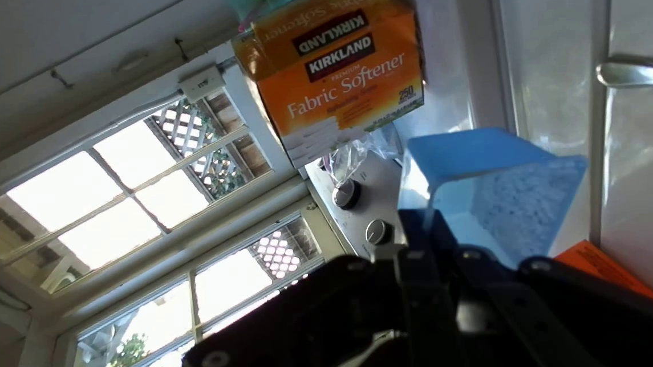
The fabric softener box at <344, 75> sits 17.8 inches from the camera.
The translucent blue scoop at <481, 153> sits 6.4 inches from the camera.
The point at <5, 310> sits 57.4 inches from the camera.
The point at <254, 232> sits 58.7 inches from the camera.
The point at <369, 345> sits 4.8 inches from the camera.
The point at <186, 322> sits 52.4 inches from the camera.
